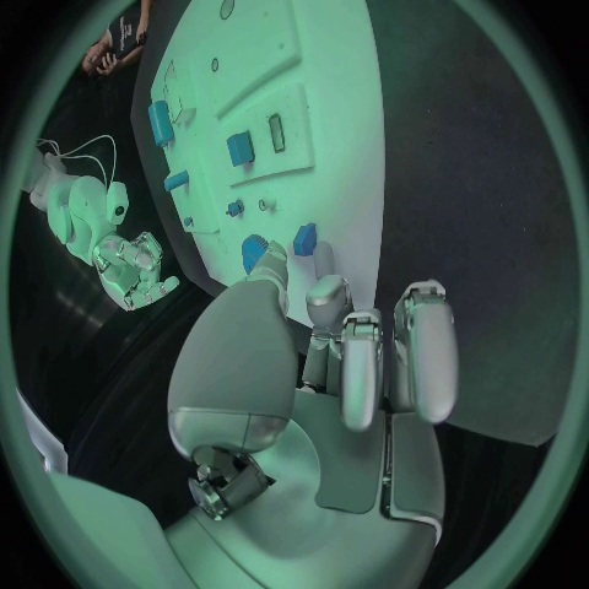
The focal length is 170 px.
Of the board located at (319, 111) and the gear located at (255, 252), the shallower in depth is the board.
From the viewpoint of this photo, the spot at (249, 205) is 18.4 centimeters away.
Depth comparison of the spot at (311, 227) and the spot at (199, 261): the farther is the spot at (199, 261).
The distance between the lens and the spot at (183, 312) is 96.9 centimeters.
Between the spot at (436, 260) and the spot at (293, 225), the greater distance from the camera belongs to the spot at (293, 225).
